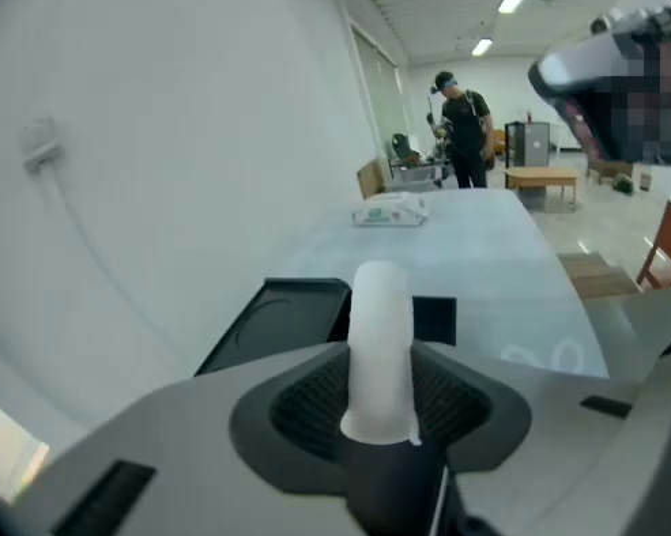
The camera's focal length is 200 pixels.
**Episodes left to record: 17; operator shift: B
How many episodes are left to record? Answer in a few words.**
17 episodes

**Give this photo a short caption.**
Gripper above a table indoors

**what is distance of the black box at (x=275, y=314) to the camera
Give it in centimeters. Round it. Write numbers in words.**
twenty-six centimetres

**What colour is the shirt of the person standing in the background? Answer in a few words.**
Black

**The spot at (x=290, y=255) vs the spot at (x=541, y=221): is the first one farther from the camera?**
nope

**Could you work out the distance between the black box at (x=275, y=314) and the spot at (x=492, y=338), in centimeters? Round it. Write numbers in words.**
twenty-six centimetres

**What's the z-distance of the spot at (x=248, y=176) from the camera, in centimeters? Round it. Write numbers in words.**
sixty-three centimetres

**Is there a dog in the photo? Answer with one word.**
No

